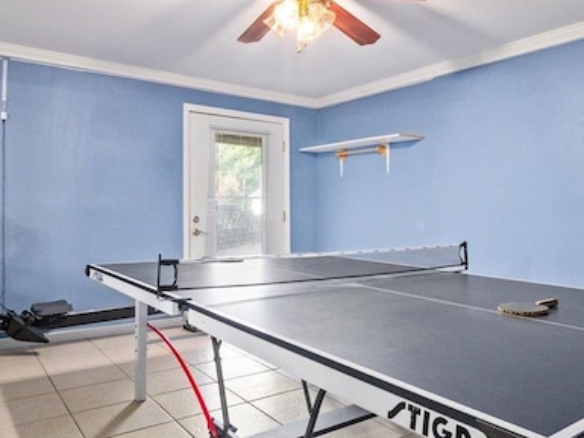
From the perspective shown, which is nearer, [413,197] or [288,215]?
[413,197]

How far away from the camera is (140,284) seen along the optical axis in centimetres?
209

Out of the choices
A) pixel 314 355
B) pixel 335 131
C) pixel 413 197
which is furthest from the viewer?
pixel 335 131

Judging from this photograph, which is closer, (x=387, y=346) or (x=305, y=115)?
(x=387, y=346)

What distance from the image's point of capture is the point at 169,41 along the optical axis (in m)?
3.64

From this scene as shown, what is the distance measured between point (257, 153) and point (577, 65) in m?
3.22

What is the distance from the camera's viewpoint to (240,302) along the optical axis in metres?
1.72

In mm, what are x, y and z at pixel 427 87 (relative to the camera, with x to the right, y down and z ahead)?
(1257, -1221, 4157)

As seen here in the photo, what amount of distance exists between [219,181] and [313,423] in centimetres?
348

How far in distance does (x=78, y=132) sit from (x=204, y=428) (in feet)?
9.39

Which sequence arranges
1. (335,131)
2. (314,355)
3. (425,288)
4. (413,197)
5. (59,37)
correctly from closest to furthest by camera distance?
1. (314,355)
2. (425,288)
3. (59,37)
4. (413,197)
5. (335,131)

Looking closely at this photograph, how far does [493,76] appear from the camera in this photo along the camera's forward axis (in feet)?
11.8

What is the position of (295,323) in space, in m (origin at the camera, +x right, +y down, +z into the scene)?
(0.01, 0.31, 1.41)

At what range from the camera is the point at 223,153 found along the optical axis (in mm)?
4992

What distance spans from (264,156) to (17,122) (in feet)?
7.52

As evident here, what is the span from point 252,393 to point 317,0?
230cm

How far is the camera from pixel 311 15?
2214 millimetres

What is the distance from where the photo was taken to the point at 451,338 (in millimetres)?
1238

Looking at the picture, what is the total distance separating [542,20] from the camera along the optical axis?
2.95 metres

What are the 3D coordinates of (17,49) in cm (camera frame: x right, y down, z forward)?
(-216, -135, 389)

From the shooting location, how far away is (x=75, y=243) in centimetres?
420

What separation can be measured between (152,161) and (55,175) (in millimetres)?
814

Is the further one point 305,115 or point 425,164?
point 305,115
